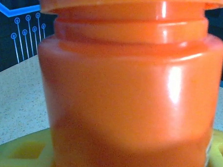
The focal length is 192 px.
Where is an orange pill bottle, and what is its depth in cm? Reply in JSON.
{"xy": [132, 103], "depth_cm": 4.7}
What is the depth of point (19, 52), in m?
0.555
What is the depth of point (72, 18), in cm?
5.2
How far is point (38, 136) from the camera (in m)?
0.073
